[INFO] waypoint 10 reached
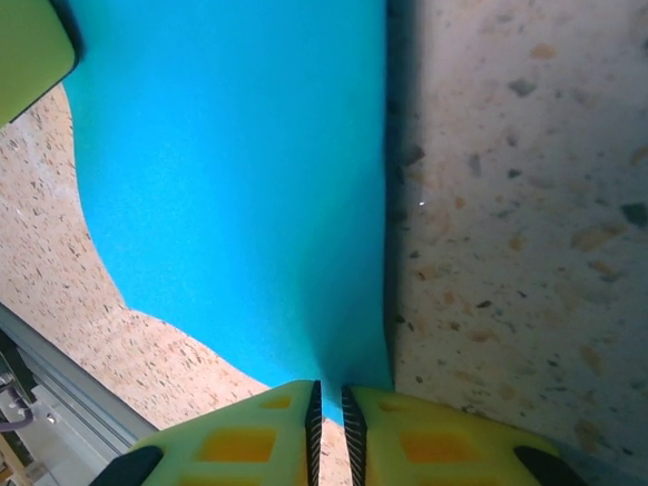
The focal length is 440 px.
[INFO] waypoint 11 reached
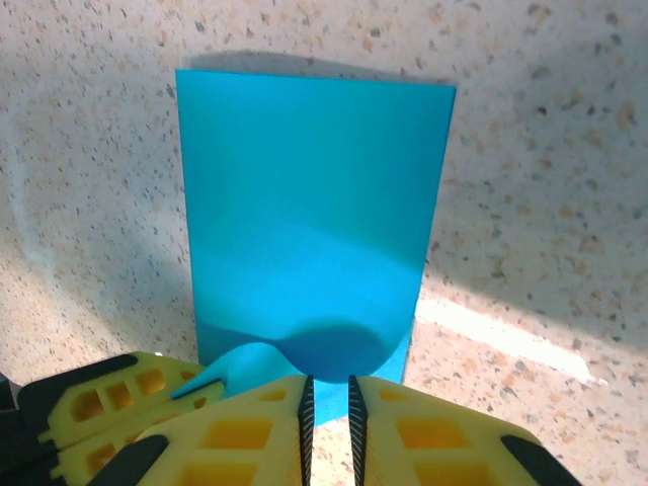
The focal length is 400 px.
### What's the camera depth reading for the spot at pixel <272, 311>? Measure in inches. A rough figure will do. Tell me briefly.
Somewhere near 6 inches.

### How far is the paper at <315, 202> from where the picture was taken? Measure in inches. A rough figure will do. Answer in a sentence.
I'd estimate 5 inches.

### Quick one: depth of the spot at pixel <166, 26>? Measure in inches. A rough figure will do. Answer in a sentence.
It's roughly 5 inches from the lens.

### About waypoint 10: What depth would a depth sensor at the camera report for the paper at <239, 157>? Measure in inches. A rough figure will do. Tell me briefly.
Somewhere near 3 inches.

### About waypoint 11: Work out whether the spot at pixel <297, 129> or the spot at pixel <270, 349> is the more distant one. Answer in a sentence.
The more distant is the spot at pixel <270, 349>.

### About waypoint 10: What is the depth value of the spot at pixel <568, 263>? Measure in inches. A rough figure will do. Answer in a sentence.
It's 2 inches away.

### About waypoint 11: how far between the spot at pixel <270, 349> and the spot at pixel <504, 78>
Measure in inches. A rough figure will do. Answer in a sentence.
That's roughly 5 inches.

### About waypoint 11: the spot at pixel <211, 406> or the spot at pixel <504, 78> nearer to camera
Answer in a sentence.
It looks like the spot at pixel <211, 406> is nearer.

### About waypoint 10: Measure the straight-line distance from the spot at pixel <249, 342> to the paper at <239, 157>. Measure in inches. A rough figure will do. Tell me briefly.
Approximately 2 inches.

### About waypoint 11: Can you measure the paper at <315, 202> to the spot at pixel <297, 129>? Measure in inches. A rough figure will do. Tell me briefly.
approx 1 inch

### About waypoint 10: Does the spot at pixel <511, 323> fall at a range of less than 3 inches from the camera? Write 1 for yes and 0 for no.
1

